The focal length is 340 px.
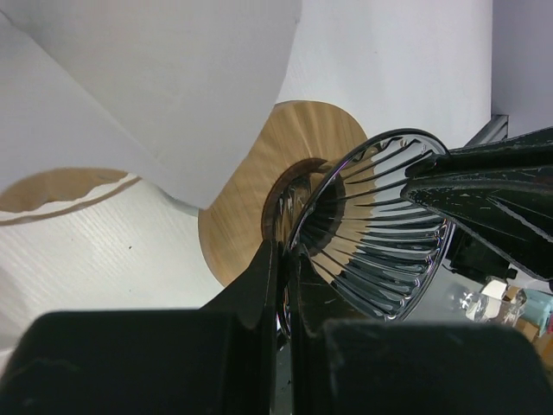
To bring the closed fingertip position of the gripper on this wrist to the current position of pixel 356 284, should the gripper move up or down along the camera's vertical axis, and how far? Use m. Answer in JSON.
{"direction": "down", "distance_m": 0.024}

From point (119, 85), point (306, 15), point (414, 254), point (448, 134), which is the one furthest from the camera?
point (448, 134)

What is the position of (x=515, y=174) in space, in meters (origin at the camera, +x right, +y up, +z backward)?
(0.094, 0.014, -0.133)

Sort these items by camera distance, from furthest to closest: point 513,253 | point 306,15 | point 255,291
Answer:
1. point 306,15
2. point 513,253
3. point 255,291

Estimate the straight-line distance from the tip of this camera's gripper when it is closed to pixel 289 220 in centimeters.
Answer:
1.9

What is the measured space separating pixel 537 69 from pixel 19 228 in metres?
0.76

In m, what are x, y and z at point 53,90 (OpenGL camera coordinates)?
(-0.145, 0.075, -0.212)

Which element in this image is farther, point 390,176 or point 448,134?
point 448,134

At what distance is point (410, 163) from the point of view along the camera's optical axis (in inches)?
6.17

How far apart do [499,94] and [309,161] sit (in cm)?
65.2

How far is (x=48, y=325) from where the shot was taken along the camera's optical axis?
0.109ft

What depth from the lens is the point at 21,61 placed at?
0.20m

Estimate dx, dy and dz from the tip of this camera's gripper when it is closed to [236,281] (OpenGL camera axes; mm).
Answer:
(-14, -2, 52)

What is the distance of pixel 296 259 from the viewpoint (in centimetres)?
11.8

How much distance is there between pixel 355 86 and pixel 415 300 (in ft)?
0.88

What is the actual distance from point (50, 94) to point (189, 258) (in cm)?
16.6

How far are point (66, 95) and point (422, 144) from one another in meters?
0.22

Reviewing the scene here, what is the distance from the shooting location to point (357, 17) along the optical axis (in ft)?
1.15

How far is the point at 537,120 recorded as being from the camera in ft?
2.06

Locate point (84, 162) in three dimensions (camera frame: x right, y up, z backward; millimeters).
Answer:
(-138, 32, -235)

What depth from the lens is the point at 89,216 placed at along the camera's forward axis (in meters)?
0.25

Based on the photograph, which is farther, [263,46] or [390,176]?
[263,46]

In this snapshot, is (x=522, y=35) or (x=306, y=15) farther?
(x=522, y=35)

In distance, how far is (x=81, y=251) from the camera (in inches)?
9.84

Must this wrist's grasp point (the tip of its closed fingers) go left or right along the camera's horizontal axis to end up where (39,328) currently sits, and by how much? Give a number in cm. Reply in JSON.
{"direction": "left", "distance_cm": 2.5}

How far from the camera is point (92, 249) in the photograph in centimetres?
25.5

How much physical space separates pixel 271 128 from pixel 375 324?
0.14 meters
